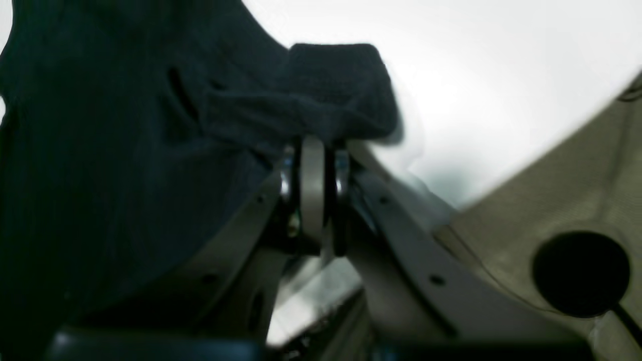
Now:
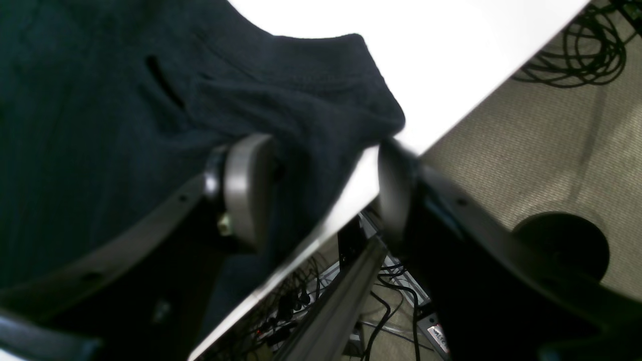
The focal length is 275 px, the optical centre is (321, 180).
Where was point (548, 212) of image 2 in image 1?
[575, 230]
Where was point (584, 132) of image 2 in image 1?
[614, 149]
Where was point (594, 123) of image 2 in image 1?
[624, 140]
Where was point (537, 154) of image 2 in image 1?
[564, 171]
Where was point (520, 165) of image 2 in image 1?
[546, 182]
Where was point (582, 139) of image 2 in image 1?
[611, 156]
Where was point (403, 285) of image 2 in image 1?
hidden
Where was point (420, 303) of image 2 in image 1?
hidden
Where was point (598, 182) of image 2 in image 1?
[629, 201]
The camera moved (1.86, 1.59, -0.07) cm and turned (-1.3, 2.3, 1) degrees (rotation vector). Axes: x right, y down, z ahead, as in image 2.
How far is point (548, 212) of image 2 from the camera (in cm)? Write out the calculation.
Match in image 1: (575, 230)
Lens distortion: small
Without the rotation = (575, 230) rotated by (1.3, -2.3, -1) degrees = (555, 218)
Shift in x = 555 - 548 = 7 px, too small to triangulate
Estimated depth ≈ 68.0 cm
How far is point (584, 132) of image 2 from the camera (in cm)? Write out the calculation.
Match in image 1: (614, 149)
Lens distortion: small
Without the rotation = (614, 149) rotated by (1.3, -2.3, -1) degrees = (592, 139)
Shift in x = 592 - 584 = 8 px, too small to triangulate
Estimated depth ≈ 64.4 cm
